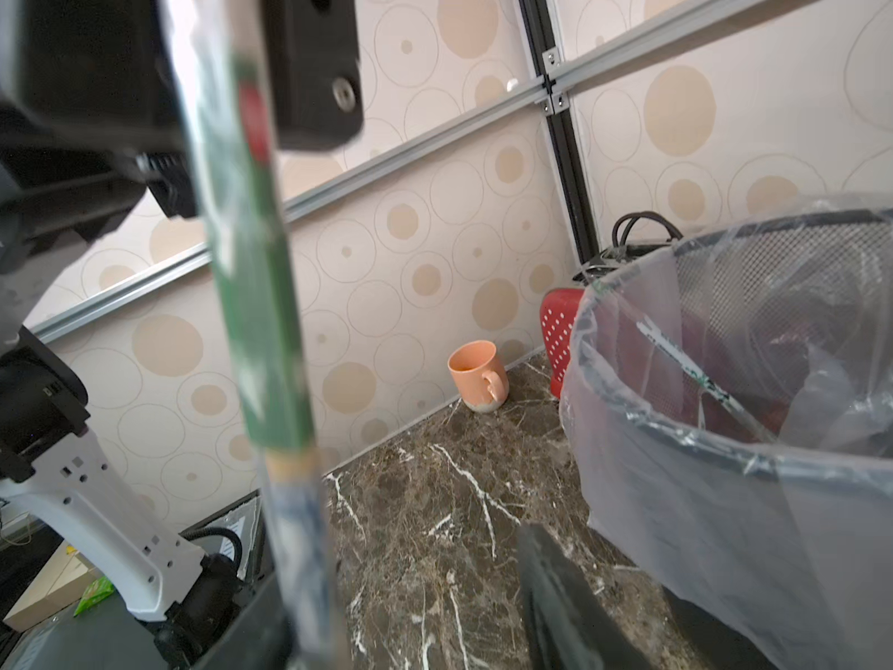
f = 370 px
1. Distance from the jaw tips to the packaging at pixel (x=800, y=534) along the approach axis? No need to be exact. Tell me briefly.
Still 40 mm.
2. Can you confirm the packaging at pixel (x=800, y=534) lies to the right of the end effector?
Yes.
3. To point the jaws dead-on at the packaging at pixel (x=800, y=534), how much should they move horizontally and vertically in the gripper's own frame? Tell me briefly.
Go 152 mm right and 48 mm down.
